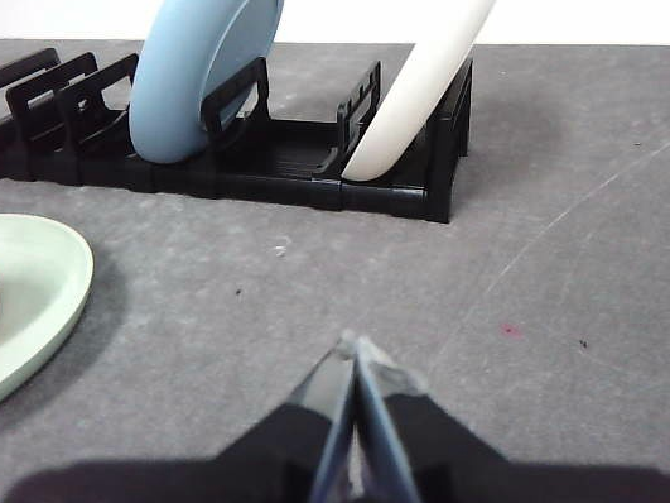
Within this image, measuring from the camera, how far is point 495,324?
30.9cm

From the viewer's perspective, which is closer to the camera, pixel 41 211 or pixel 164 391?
pixel 164 391

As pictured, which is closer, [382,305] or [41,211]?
[382,305]

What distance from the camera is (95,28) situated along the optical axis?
85.0 centimetres

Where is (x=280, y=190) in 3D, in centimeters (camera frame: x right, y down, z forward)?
(-4.0, -4.6, 42.3)

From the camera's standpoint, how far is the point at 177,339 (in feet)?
1.053

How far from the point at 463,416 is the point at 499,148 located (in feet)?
0.926

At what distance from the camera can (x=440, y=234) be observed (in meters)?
0.384

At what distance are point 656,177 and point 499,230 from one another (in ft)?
0.463

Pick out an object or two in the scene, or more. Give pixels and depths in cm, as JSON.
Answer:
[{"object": "plate", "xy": [32, 282], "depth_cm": 37.4}]

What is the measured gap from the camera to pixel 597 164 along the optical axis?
0.441 metres

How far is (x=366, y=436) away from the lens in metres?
0.108

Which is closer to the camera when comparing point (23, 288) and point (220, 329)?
point (220, 329)

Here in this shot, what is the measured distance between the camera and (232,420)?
272 millimetres

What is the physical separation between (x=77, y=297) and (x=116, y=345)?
1.46 inches

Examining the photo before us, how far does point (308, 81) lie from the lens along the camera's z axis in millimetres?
649

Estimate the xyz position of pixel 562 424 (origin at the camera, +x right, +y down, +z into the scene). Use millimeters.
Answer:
(102, 77, 254)

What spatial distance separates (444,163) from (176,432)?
231 mm
